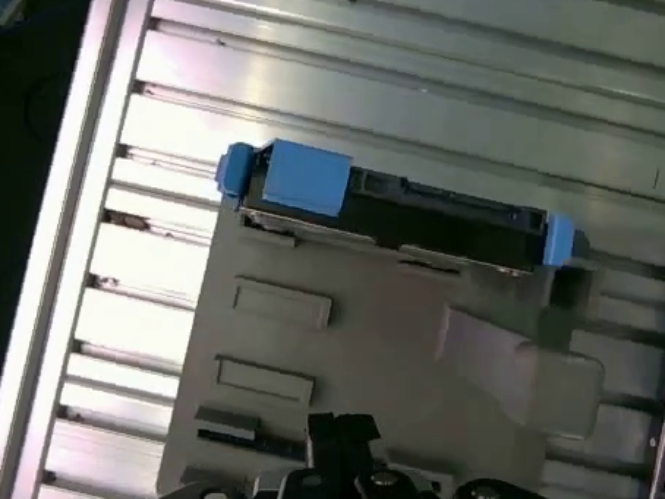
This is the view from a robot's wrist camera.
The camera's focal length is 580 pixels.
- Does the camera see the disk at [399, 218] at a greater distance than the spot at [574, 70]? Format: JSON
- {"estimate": false}
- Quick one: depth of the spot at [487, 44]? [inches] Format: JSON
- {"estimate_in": 13.9}
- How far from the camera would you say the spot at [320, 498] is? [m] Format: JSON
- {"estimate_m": 0.108}
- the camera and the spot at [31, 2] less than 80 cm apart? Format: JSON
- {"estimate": false}
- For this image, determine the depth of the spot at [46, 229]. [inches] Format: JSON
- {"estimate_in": 13.3}
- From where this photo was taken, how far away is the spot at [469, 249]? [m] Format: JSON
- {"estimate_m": 0.196}
